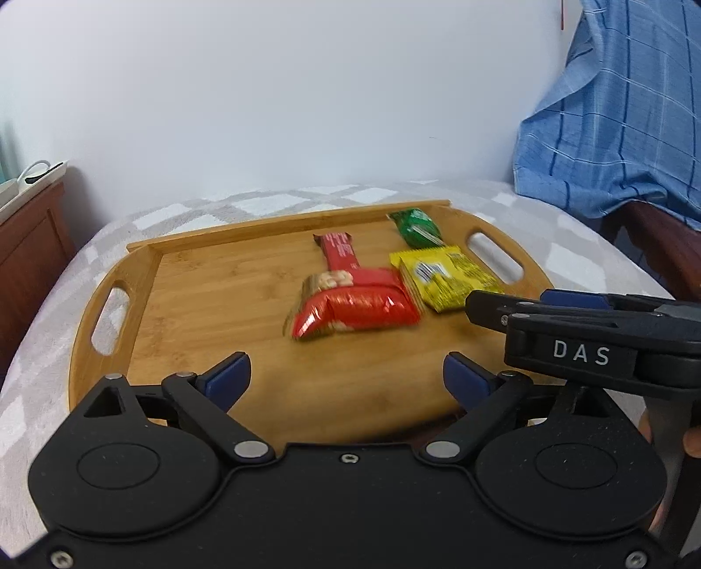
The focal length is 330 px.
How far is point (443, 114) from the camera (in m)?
0.56
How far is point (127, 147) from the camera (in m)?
0.44
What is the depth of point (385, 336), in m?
0.23
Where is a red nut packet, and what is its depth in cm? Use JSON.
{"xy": [349, 297], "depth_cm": 20.7}
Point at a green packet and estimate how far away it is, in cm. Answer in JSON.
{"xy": [417, 228], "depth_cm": 28.9}
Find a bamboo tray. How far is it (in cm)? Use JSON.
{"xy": [208, 293], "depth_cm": 26.1}
